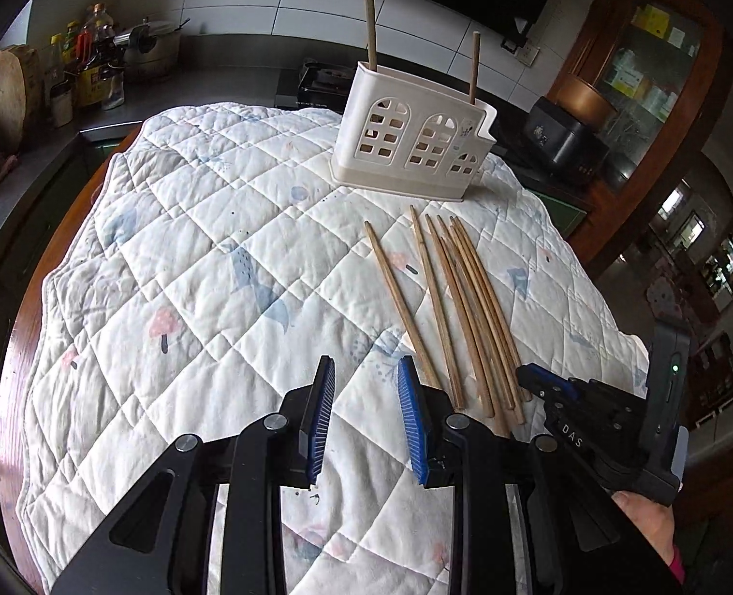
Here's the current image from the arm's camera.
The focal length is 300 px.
Q1. Which is nearer to us in this shot, pixel (551, 103) or pixel (377, 443)?
A1. pixel (377, 443)

Q2. Is pixel (546, 189) less than 1 m out from the lens? (Y/N)
A2. Y

Q3. Is the distance from the camera to pixel (425, 347) smaller than the distance from the camera to pixel (261, 165)? (Y/N)
A3. Y

Q4. hey which is further back, pixel (417, 124) or pixel (585, 132)
A4. pixel (585, 132)

